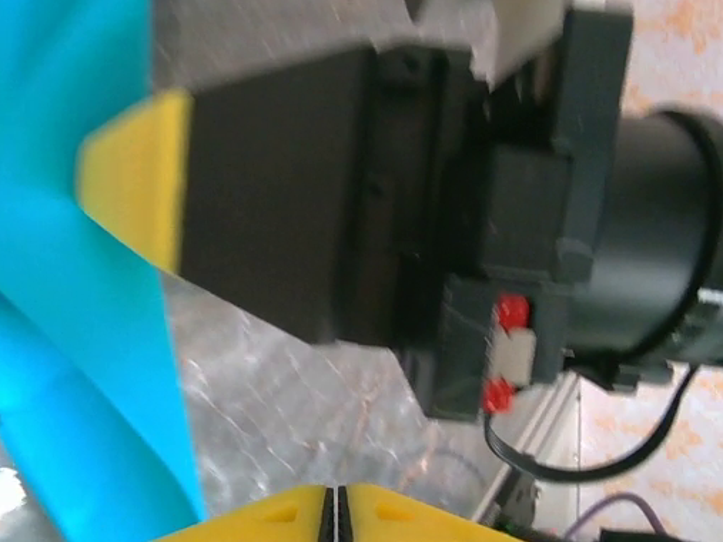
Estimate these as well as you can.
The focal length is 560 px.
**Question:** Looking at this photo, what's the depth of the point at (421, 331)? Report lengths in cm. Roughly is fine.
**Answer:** Approximately 10 cm

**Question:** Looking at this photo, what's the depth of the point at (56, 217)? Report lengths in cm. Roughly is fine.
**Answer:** Approximately 12 cm

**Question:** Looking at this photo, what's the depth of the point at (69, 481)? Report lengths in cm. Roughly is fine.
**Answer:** Approximately 13 cm

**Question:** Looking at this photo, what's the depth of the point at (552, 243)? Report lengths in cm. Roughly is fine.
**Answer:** Approximately 9 cm

